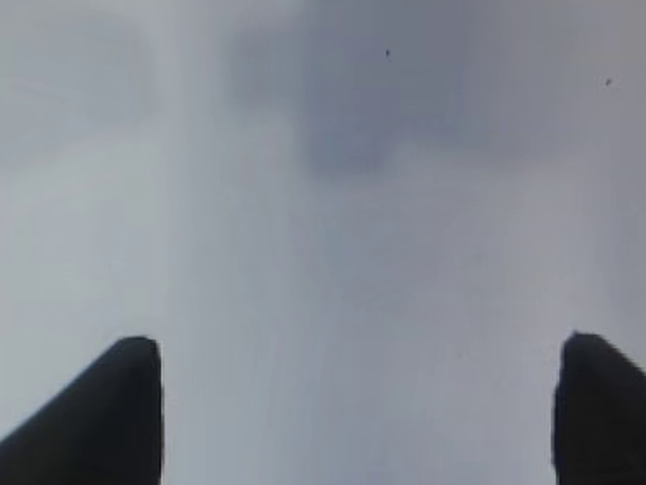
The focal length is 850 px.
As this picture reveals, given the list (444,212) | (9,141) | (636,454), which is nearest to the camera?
(636,454)

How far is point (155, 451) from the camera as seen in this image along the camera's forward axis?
117mm

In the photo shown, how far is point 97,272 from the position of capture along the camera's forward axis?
9.48 inches

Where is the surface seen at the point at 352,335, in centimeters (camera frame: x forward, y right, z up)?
(25.5, 0.9, -2.7)

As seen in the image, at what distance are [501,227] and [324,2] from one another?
86mm

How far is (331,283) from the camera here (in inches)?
9.90

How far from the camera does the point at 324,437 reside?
25.8 centimetres

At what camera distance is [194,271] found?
24.5 cm

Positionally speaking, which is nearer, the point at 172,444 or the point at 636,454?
the point at 636,454

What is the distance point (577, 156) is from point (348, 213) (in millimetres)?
73

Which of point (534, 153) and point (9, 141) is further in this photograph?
point (534, 153)

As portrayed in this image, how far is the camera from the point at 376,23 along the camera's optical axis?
9.53 inches

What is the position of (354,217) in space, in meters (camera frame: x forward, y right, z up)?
(0.250, 0.009, 0.007)

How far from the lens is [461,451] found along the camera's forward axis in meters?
0.265

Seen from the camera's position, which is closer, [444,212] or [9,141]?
[9,141]

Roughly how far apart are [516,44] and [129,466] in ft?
0.610

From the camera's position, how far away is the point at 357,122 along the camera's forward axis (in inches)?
9.67

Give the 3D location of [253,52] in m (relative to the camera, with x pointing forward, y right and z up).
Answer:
(0.238, -0.020, 0.054)

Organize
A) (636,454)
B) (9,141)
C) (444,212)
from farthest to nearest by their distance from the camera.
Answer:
(444,212), (9,141), (636,454)

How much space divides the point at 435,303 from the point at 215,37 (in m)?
0.102

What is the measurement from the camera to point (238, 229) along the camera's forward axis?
0.803 feet

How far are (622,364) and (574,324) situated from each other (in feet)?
0.533

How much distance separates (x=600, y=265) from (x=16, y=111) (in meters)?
0.177
